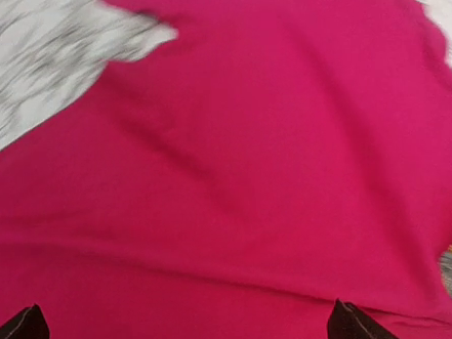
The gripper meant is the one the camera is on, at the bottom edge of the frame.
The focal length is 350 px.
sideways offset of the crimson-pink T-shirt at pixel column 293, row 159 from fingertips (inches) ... right 3
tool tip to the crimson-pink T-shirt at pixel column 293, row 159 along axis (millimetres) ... 152
